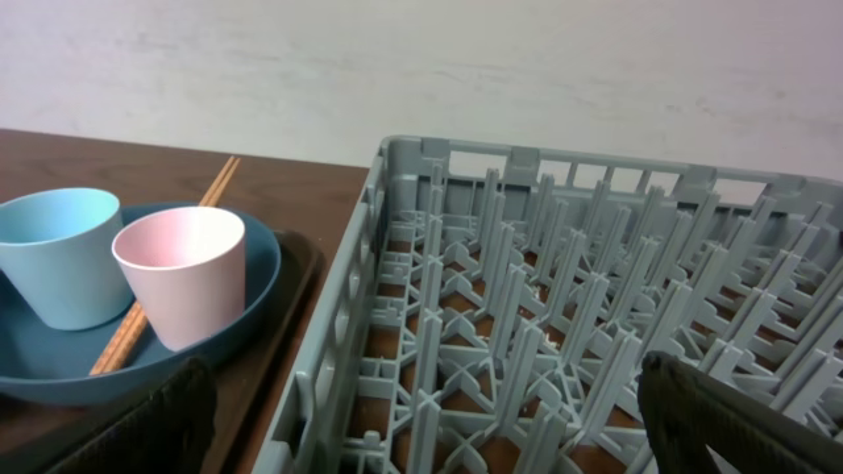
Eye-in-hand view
### Gust hitting the light blue cup on its centre-facing side: would it move right or left in the photo?
left

### In a list sorted by decreasing x-coordinate, would an object exactly at the image centre come after or before the light blue cup?
before

### Is it false that the brown serving tray at (30, 420) sits left of the photo's centre?
no

### Were the photo reflected across its vertical midline, where would the brown serving tray at (30, 420) end up, right or left?
right

